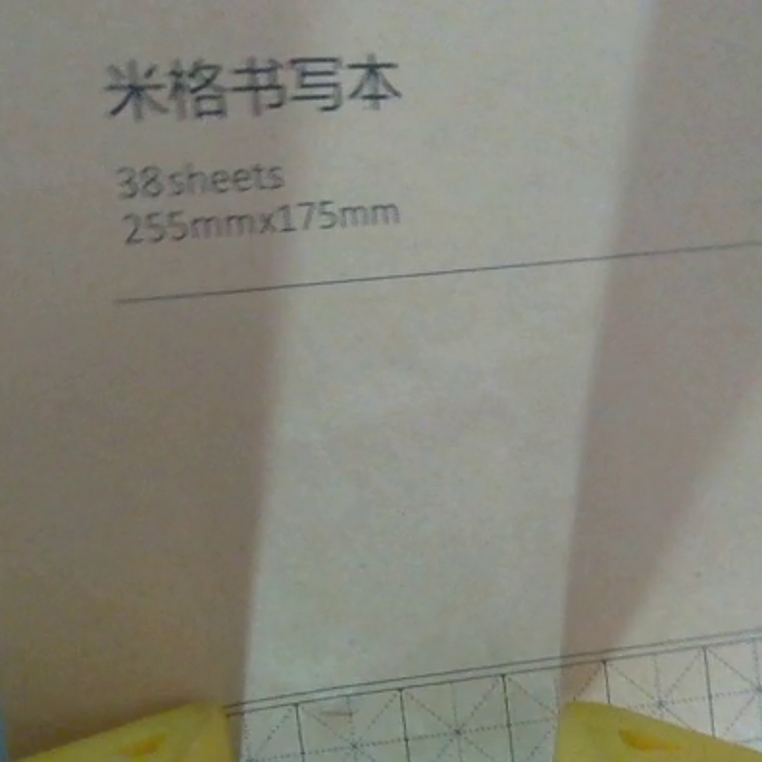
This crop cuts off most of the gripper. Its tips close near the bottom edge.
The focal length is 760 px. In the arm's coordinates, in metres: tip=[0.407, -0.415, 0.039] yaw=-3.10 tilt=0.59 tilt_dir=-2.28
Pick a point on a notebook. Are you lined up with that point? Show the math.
Notebook: pixel (433, 385)
Spot straight below the gripper: (383, 737)
Offset right in the image ≈ 0.004 m
Offset up in the image ≈ 0.044 m
Image right, in the arm's axes = (cos(yaw), sin(yaw)) = (cos(-3.10), sin(-3.10)) = (-0.999, -0.042)
Image up, in the arm's axes = (-sin(yaw), cos(yaw)) = (0.042, -0.999)
Move = offset right × image right + offset up × image up = 0.004 × (-0.999, -0.042) + 0.044 × (0.042, -0.999) = (-0.002, -0.044) m
New position = tip + move = (0.407, -0.415) + (-0.002, -0.044) = (0.405, -0.459) m
Distance to move = √((-0.002)² + (-0.044)²) = 0.044 m
Lined up (within 0.02 m)? 0.044 ≥ 0.02, so no
